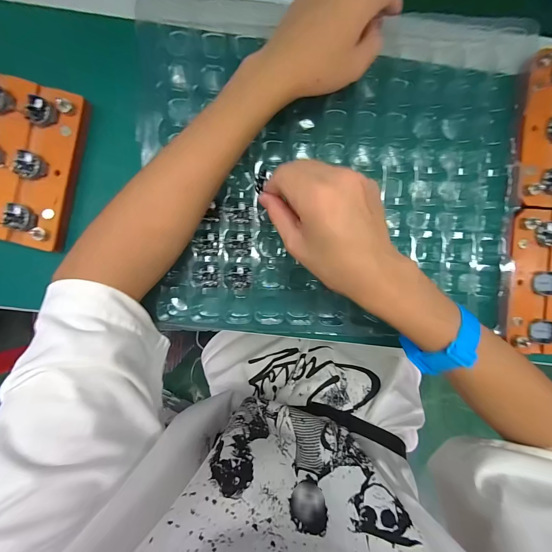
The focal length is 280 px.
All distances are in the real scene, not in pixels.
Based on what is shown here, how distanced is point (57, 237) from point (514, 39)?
47.1 centimetres

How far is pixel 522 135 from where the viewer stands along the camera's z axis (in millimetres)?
274

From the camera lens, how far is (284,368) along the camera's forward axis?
0.427 meters

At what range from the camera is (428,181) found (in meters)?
0.288

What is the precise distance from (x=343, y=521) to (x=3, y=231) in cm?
39.5

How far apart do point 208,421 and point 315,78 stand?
0.325 m

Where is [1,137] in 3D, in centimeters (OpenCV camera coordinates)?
(-26.0, -13.1, 26.6)

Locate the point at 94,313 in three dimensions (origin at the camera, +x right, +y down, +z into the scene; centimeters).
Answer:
(-12.7, 2.6, 19.3)

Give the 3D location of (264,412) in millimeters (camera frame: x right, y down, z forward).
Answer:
(-12, 144, 288)

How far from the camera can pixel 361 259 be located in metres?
0.183

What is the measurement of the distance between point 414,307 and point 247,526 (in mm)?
190

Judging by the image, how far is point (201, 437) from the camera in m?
0.253

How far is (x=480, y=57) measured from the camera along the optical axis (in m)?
0.271

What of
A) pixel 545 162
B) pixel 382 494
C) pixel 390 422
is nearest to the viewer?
pixel 382 494

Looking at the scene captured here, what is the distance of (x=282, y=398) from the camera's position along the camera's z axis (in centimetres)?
39.6

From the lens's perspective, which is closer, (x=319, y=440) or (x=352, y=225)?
(x=352, y=225)

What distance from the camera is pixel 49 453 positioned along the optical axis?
0.147 metres

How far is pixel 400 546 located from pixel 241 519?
107mm

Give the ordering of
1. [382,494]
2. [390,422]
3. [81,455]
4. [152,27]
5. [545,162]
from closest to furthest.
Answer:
[81,455]
[382,494]
[152,27]
[545,162]
[390,422]

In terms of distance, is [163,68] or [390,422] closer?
[163,68]

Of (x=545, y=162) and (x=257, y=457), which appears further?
(x=545, y=162)

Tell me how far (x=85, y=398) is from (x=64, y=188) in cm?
20.6

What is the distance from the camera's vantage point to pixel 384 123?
285 millimetres
